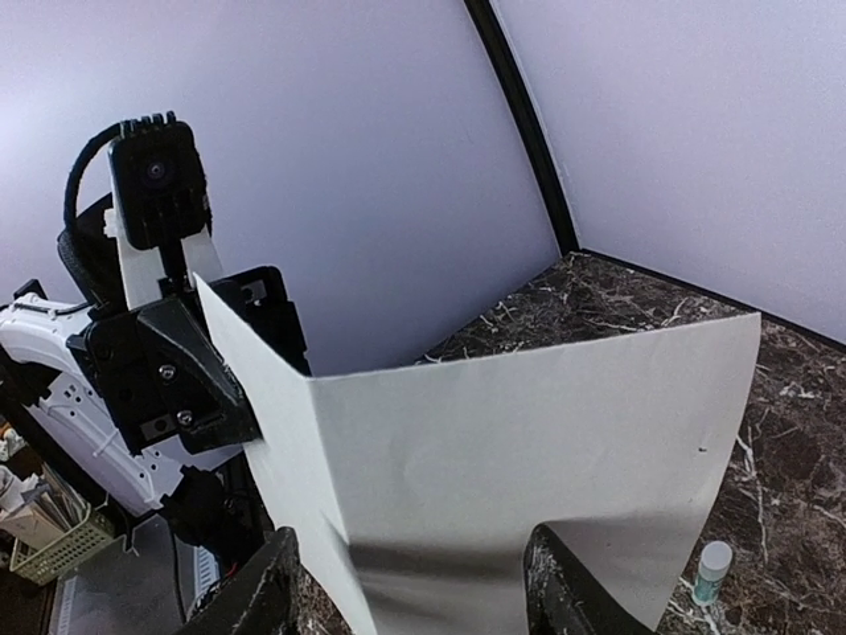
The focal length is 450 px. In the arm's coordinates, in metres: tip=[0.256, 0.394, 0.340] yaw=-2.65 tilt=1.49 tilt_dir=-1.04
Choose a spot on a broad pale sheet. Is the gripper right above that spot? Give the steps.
Broad pale sheet: at (413, 476)
Where the gripper would land: (412, 549)
Offset right in the image ≈ 0.010 m
Offset up in the image ≈ 0.000 m
Image right, in the arm's axes = (cos(yaw), sin(yaw)) = (cos(-2.65), sin(-2.65)) = (-0.882, -0.472)
Image up, in the arm's axes = (-sin(yaw), cos(yaw)) = (0.472, -0.882)
Move = offset right × image right + offset up × image up = 0.010 × (-0.882, -0.472) + 0.000 × (0.472, -0.882) = (-0.009, -0.005) m
Target = tip + move = (0.256, 0.394) + (-0.009, -0.005) = (0.247, 0.389) m
Length of the move = √((-0.009)² + (-0.005)²) = 0.010 m
Lined up (within 0.02 m)? 0.010 < 0.02, so yes
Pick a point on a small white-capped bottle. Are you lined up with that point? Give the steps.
Small white-capped bottle: at (715, 561)
Where the gripper would land: (412, 549)
Offset right in the image ≈ 0.127 m
Offset up in the image ≈ 0.062 m, after correcting for the viewing angle (in raw pixels, the point is below the landing spot)
Image right, in the arm's axes = (cos(yaw), sin(yaw)) = (cos(-2.65), sin(-2.65)) = (-0.882, -0.472)
Image up, in the arm's axes = (-sin(yaw), cos(yaw)) = (0.472, -0.882)
Move = offset right × image right + offset up × image up = 0.127 × (-0.882, -0.472) + 0.062 × (0.472, -0.882) = (-0.083, -0.115) m
Target = tip + move = (0.256, 0.394) + (-0.083, -0.115) = (0.173, 0.279) m
Length of the move = √((-0.083)² + (-0.115)²) = 0.142 m
Lined up (within 0.02 m)? 0.142 ≥ 0.02, so no
